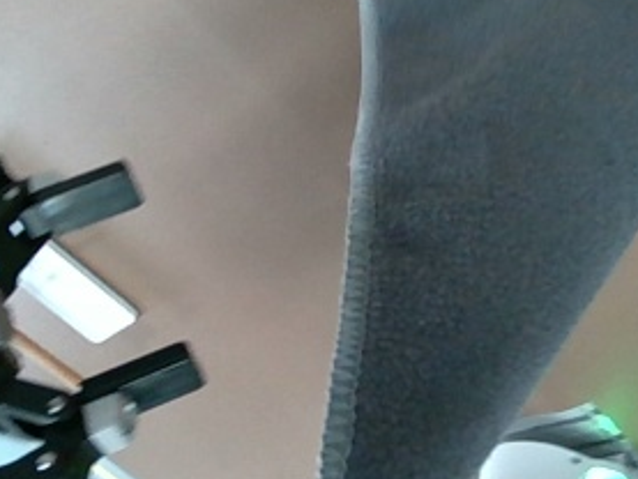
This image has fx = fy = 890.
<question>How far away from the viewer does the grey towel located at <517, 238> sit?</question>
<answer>Close to 184 mm.</answer>
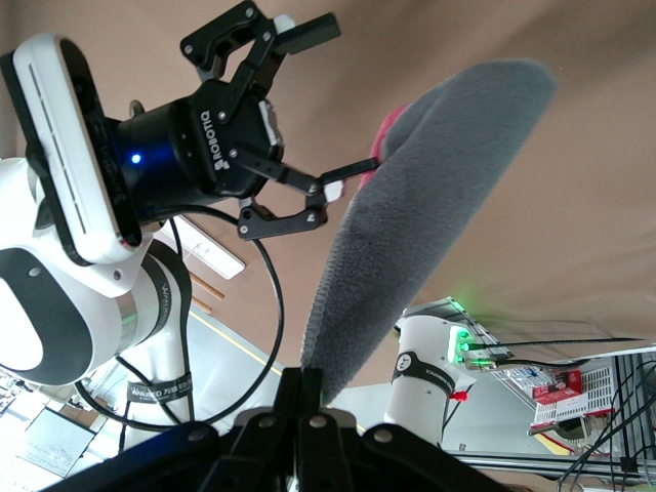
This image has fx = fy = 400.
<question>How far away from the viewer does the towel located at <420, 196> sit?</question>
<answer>Close to 187 mm.</answer>
